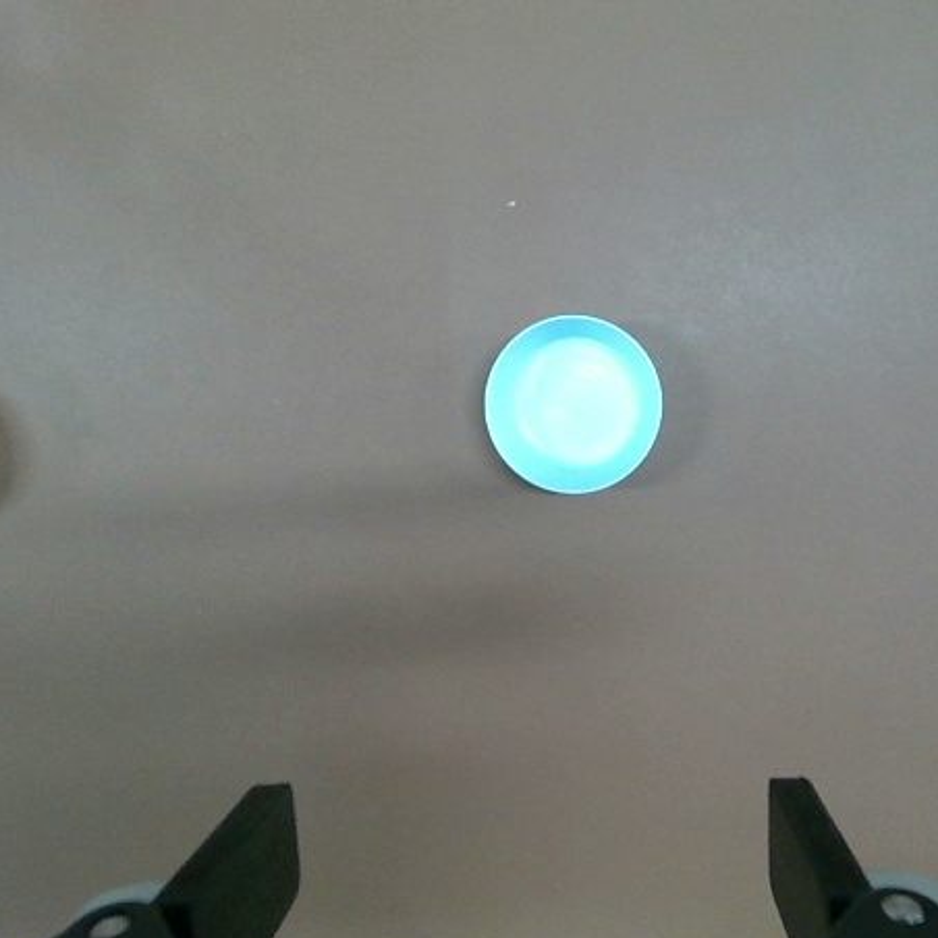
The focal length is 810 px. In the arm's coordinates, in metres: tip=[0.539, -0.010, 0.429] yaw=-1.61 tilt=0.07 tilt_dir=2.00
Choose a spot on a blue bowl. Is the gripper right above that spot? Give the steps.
Blue bowl: pixel (573, 399)
Going straight down, the gripper lands at: (603, 494)
Gap right in the picture ≈ -0.020 m
Gap up in the picture ≈ 0.070 m
Picture right, in the arm's axes = (cos(yaw), sin(yaw)) = (cos(-1.61), sin(-1.61)) = (-0.039, -0.999)
Picture up, in the arm's axes = (-sin(yaw), cos(yaw)) = (0.999, -0.039)
Move = gap right × picture right + gap up × picture up = -0.020 × (-0.039, -0.999) + 0.070 × (0.999, -0.039) = (0.071, 0.017) m
Target = tip + move = (0.539, -0.010) + (0.071, 0.017) = (0.610, 0.007) m
Length of the move = √(0.071² + 0.017²) = 0.073 m
Lined up (within 0.02 m)? 0.073 ≥ 0.02, so no
